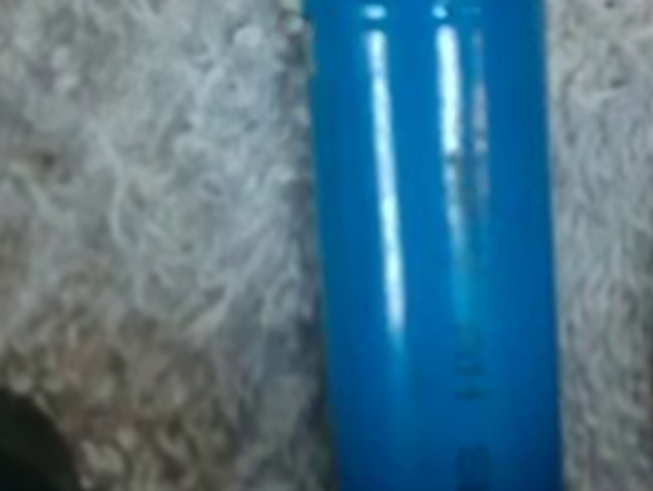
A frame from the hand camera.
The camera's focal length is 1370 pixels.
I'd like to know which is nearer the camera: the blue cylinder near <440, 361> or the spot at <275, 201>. The blue cylinder near <440, 361>.
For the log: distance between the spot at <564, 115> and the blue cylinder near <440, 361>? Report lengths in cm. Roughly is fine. Roughly 3 cm.
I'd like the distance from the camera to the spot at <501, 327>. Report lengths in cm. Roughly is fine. Roughly 8 cm.
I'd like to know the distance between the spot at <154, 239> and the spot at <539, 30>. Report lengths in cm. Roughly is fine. Roughly 3 cm.
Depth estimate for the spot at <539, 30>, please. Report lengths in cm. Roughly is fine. Roughly 8 cm.
